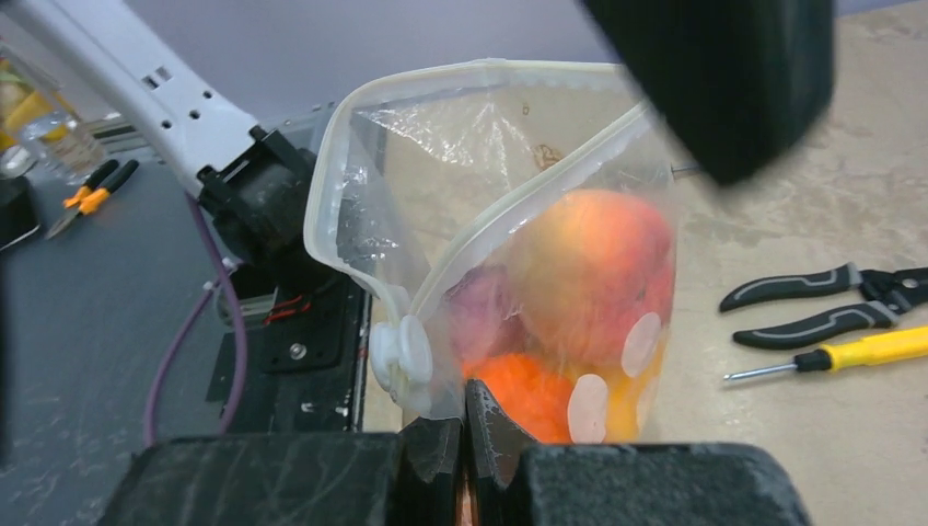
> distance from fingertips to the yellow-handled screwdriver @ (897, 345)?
32.3cm.
